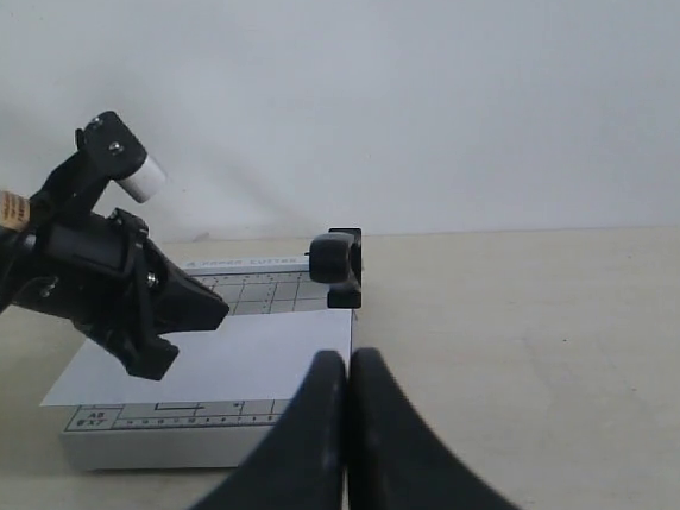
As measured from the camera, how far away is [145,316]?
0.32 meters

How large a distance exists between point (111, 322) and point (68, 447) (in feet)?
0.39

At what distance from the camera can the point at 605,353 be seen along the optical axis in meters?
0.47

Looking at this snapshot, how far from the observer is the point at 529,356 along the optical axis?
1.558ft

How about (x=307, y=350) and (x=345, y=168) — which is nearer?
(x=307, y=350)

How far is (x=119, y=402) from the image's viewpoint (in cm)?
40.4

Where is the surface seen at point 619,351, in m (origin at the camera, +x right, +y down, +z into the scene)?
(0.225, 0.077, 0.473)

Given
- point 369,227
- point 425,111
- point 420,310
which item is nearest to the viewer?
point 420,310

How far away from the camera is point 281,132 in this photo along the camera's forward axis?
0.65 m

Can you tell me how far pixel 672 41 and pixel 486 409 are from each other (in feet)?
1.37

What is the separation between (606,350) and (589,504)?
16.0 cm

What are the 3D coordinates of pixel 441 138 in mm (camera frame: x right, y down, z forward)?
(111, -128, 636)

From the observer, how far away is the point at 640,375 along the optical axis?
445 mm

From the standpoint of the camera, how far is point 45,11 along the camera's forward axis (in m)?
0.61

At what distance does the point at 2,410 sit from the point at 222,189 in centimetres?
32.0

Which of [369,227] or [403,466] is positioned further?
[369,227]

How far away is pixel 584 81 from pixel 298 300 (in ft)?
1.22

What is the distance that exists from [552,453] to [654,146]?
1.295ft

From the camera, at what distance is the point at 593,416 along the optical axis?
0.41m

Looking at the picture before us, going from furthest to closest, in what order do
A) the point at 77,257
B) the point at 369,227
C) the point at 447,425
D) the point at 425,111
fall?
the point at 369,227 > the point at 425,111 > the point at 447,425 > the point at 77,257

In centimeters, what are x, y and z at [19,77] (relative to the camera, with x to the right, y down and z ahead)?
(-34.7, -19.3, 64.2)

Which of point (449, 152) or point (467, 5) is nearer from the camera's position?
point (467, 5)

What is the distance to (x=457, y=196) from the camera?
667 mm
